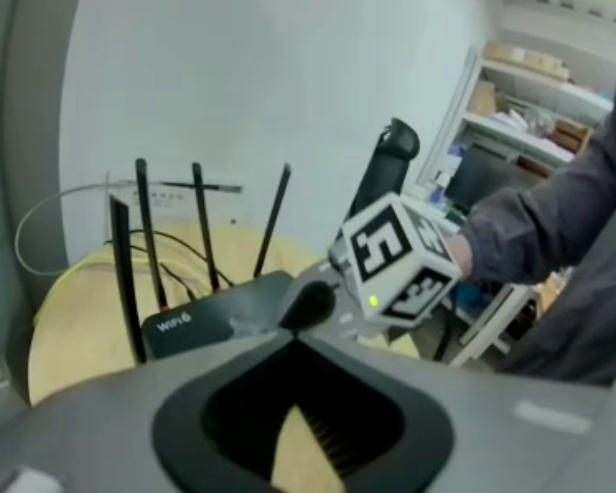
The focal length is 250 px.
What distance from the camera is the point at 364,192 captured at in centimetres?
108.2

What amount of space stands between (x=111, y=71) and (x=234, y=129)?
0.274 m

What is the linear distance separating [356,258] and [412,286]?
0.177 ft

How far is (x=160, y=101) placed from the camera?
14.55 inches

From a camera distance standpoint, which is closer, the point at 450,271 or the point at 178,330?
the point at 450,271

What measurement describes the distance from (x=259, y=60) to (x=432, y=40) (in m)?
1.015

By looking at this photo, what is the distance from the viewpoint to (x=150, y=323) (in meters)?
0.248

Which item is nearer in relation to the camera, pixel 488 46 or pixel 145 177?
pixel 145 177

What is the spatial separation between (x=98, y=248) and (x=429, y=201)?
65.01 inches

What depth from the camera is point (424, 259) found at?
16.3 cm

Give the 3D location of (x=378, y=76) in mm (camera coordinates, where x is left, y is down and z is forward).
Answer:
(-233, -538, 681)

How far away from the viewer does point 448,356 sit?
154.2 cm

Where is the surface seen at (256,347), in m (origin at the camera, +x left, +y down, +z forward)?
(0.020, 0.041, 0.096)

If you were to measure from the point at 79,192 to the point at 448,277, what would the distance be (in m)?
0.587

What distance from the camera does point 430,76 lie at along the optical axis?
3.481 ft

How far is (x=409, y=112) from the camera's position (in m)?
1.106

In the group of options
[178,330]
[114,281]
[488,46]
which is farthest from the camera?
[488,46]

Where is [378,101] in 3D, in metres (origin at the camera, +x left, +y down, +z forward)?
(-0.242, -0.482, 0.742)

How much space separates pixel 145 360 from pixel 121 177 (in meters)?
0.377

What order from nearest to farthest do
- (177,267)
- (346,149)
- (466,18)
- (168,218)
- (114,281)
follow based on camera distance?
(114,281)
(177,267)
(168,218)
(346,149)
(466,18)

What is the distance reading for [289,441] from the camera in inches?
9.56

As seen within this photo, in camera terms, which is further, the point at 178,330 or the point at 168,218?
the point at 168,218

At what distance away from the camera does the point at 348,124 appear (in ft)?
2.343
